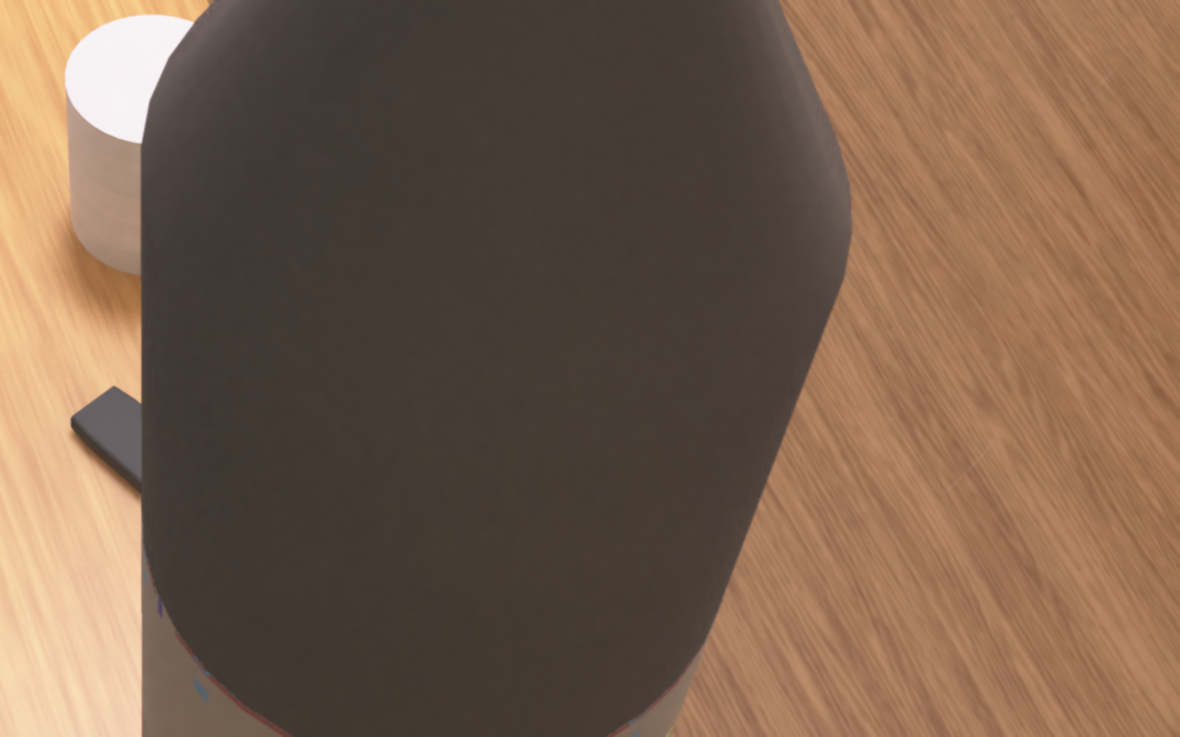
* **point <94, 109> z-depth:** 530 millimetres
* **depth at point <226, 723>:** 337 millimetres
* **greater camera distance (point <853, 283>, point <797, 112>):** Point <853, 283>
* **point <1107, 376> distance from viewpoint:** 1771 millimetres
